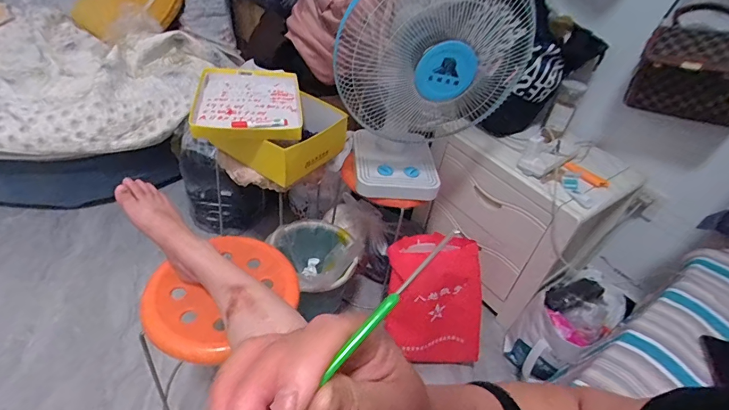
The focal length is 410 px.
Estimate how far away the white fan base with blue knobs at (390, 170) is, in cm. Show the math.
Edge pixels: (342, 164), (440, 185)
True size ≈ 27.6 cm
Size in pixels = √((440 − 342)² + (185 − 164)²) = 100 px
Depth = focal length × true size ÷ size in pixels = 410 × 27.6 ÷ 100 = 113.2 cm
